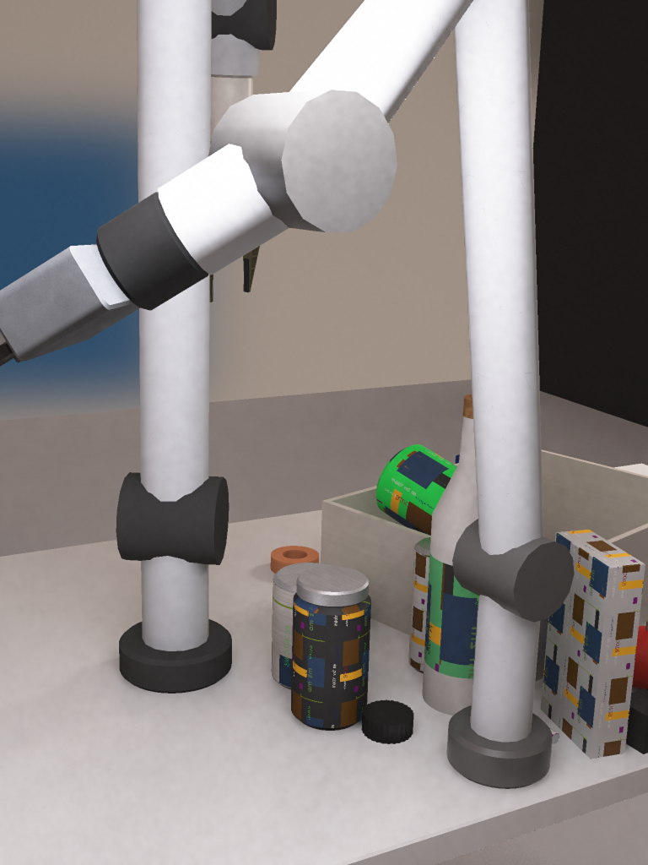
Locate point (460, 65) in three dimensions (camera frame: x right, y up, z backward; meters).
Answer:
(0.096, 0.258, -0.741)

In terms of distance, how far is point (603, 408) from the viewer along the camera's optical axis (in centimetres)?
594.6

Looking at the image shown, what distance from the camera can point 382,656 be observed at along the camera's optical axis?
3.658ft

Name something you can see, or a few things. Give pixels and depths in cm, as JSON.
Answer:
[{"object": "jar", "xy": [330, 647], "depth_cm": 94.0}, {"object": "cap", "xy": [387, 721], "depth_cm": 95.0}]

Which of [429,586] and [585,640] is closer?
[585,640]

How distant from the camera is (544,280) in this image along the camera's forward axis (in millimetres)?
6342

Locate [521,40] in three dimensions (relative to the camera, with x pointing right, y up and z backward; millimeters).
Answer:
(137, 270, -727)

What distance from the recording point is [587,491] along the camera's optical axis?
1.433 meters

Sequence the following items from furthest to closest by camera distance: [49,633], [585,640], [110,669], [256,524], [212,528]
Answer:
1. [256,524]
2. [49,633]
3. [110,669]
4. [212,528]
5. [585,640]

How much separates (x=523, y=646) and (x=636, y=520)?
0.575 meters

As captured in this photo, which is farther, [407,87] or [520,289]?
[520,289]

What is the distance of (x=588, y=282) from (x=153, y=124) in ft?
17.529

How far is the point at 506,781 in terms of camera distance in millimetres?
879

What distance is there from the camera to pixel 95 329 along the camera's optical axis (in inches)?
22.98

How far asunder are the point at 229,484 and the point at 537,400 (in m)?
3.682

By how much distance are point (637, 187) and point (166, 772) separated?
5.236 m

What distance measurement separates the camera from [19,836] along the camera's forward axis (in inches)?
31.72

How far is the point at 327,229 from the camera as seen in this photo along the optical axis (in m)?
0.516
